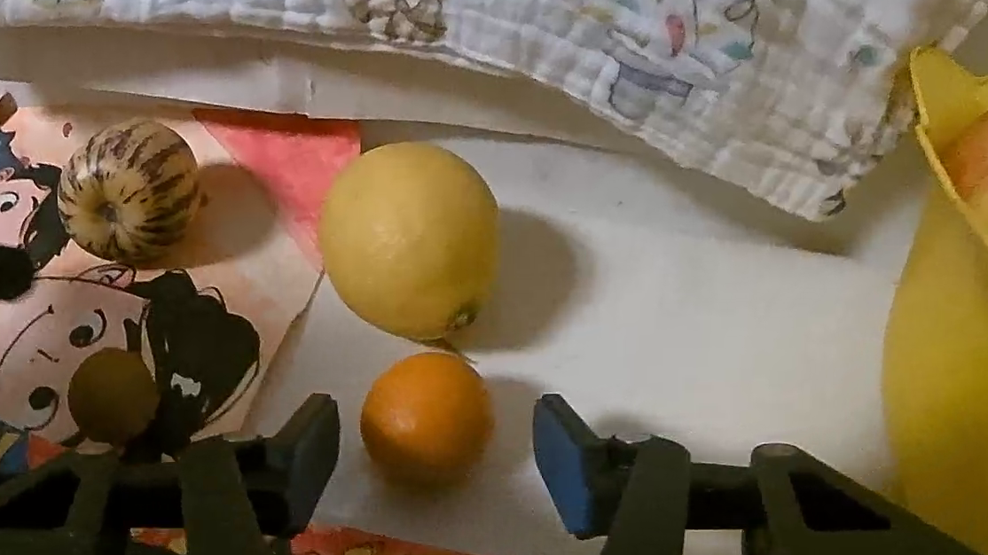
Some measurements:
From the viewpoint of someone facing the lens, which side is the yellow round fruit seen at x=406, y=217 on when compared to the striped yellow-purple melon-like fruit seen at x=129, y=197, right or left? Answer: Left.
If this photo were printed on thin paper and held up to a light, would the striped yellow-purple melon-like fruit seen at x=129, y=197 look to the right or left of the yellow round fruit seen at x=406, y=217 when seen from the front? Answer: Left.
